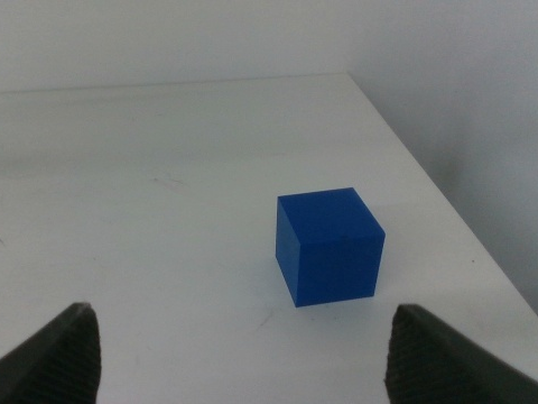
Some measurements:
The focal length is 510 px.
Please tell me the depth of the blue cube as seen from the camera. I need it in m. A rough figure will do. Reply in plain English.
I'd say 0.29 meters.

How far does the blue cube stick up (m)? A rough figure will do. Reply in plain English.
I'd say 0.05 meters.

